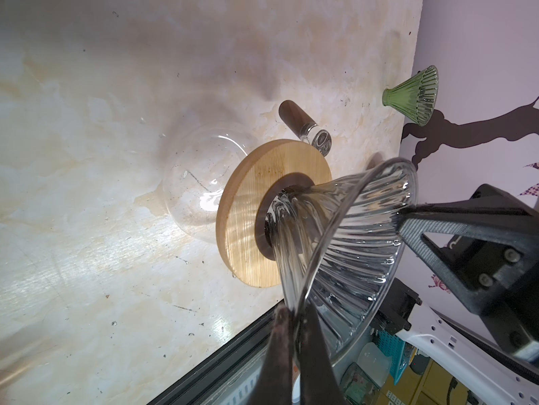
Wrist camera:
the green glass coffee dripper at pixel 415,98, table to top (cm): 7.9
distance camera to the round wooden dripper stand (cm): 13.9
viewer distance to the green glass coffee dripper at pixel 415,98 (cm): 38.7
